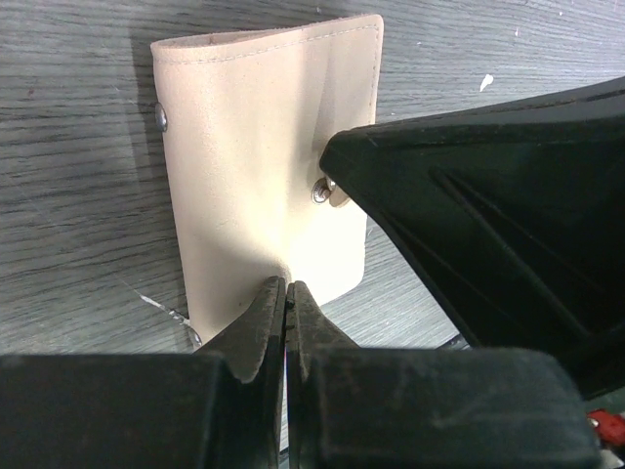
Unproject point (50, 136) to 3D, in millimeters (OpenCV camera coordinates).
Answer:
(-58, -22, 90)

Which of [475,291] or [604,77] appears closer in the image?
[475,291]

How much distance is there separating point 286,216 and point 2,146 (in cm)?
7.3

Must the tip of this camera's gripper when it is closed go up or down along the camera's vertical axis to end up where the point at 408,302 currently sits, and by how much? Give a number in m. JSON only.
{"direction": "down", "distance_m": 0.021}

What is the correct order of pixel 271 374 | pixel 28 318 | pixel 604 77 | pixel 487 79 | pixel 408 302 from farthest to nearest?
pixel 604 77 > pixel 408 302 > pixel 487 79 > pixel 28 318 > pixel 271 374

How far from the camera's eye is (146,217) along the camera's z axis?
11.5cm

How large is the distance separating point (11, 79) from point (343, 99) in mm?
81

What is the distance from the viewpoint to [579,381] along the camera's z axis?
0.085m

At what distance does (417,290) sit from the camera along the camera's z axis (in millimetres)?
253

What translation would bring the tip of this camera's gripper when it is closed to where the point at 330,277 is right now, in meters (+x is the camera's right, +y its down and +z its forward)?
(0.017, -0.003, 0.013)

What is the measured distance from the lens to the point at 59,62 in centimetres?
8.6

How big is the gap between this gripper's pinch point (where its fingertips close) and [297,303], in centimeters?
3.4

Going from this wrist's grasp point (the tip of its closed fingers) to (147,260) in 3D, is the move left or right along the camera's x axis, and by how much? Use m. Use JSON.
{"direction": "left", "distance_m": 0.037}

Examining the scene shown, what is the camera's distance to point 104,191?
10.4 centimetres

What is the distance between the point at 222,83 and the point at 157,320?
78 mm

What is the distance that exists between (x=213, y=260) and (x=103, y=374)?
0.284 feet

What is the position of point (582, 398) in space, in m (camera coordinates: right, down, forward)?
(0.051, 0.031, 0.082)

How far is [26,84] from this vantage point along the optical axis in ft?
0.274

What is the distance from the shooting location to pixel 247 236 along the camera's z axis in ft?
0.393

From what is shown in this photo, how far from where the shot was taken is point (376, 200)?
12.0cm

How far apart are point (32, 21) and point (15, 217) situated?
4.2cm

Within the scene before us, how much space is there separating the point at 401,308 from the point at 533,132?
0.177 metres

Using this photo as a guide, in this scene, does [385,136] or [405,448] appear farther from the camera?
[385,136]

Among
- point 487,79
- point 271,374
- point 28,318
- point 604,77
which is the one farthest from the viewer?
point 604,77

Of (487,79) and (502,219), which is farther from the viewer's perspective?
(487,79)

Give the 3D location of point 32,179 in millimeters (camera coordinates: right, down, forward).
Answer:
(-63, -12, 91)

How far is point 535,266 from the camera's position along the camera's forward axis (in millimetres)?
94
